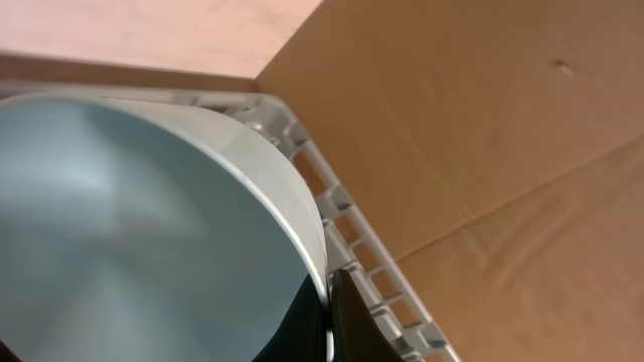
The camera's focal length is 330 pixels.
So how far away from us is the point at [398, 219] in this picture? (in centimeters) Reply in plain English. The z-distance from the camera to the point at [398, 219] is 52.0 centimeters.
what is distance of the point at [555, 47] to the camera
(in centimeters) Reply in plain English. In this image, the depth of the point at [555, 47] is roughly 38.1 centimeters.
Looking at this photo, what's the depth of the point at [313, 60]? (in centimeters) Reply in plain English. In this image, the depth of the point at [313, 60] is roughly 53.7 centimeters.
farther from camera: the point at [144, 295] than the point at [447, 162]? No
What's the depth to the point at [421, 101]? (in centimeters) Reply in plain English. In camera coordinates, the point at [421, 101] has a depth of 46.7 centimeters.
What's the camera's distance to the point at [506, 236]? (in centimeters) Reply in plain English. The distance between the camera and the point at [506, 236] comes out to 45.0 centimeters.
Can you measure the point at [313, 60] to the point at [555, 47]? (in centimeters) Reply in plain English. From the point at [313, 60] to the point at [555, 47] it is 33.1 centimeters.
